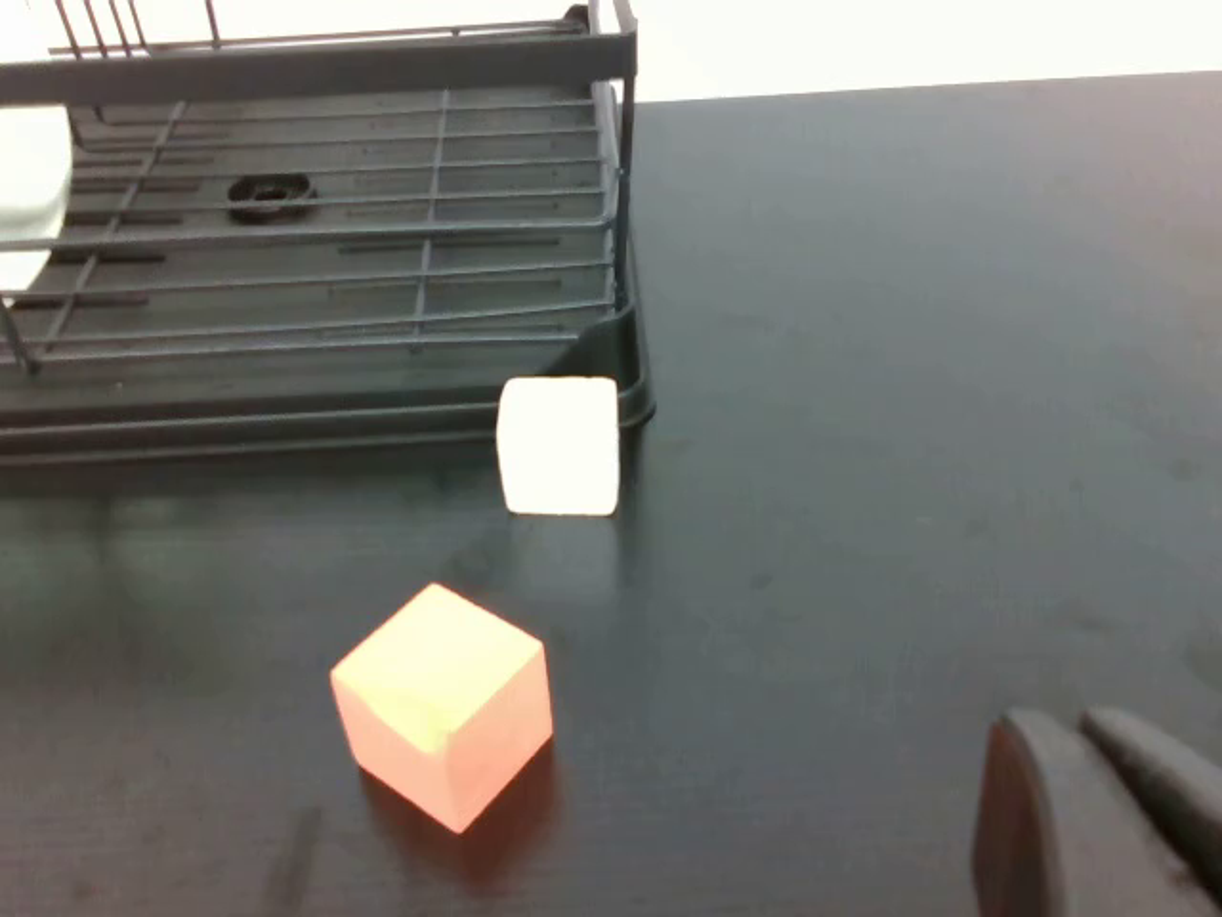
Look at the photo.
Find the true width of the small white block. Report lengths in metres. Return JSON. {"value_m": 0.037}
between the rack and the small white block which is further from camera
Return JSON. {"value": "rack"}
